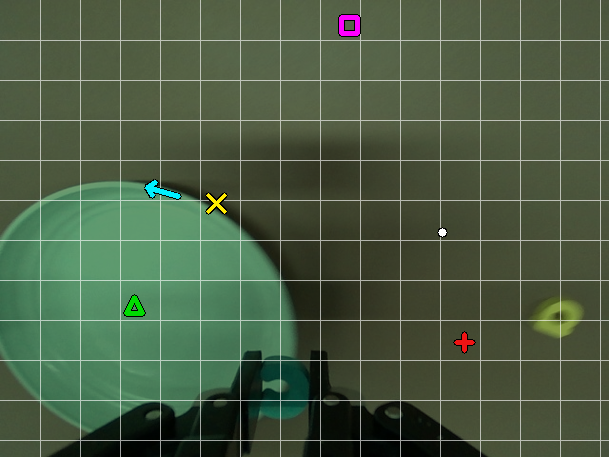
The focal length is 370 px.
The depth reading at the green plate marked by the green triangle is 0.256m.
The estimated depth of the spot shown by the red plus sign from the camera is 0.259m.
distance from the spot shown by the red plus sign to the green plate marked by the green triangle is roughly 0.233m
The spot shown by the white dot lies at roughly 0.235m from the camera.
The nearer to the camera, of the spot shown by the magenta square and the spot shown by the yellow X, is the spot shown by the magenta square.
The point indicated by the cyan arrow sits 0.209m from the camera.
